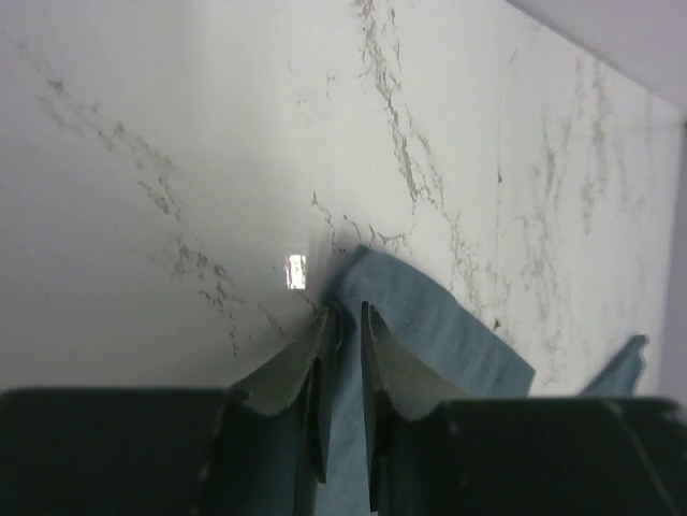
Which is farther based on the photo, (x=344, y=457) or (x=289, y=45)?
(x=344, y=457)

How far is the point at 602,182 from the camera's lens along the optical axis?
0.35 meters

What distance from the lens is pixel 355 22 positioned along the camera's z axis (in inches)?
5.82

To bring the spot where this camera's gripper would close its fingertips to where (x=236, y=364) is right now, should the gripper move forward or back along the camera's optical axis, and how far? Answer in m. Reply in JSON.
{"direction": "back", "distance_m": 0.020}

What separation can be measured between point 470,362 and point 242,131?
164 millimetres

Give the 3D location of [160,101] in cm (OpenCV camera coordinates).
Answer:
(-4.8, -4.0, 10.6)

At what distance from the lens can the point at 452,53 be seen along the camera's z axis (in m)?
0.19

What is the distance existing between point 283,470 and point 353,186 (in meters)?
0.10

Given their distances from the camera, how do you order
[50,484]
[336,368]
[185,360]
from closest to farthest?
[50,484], [185,360], [336,368]

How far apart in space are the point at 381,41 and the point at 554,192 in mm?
184

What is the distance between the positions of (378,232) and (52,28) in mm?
115

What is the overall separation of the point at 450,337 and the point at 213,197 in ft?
0.44

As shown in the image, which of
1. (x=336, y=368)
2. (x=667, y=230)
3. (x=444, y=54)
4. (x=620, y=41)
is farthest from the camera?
(x=667, y=230)

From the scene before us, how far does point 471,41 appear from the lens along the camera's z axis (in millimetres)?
198

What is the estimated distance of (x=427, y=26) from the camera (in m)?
0.17

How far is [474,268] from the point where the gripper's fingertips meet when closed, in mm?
100

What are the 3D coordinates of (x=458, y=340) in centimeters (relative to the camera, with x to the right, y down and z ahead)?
(5.4, 4.0, 20.9)

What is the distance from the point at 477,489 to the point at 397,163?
0.477ft

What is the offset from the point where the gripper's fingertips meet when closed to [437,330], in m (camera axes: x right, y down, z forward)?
(0.042, 0.014, 0.045)

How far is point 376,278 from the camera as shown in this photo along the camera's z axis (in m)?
0.16

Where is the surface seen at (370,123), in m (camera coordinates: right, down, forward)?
(0.008, -0.051, 0.158)

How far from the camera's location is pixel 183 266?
11.4cm

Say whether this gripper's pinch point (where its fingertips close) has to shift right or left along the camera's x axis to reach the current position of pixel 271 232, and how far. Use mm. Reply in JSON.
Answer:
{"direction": "left", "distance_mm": 23}

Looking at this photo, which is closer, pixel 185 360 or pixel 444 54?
pixel 185 360

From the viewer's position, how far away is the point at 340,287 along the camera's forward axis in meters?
0.15

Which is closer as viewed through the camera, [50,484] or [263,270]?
[50,484]

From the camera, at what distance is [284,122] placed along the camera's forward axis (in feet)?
0.43
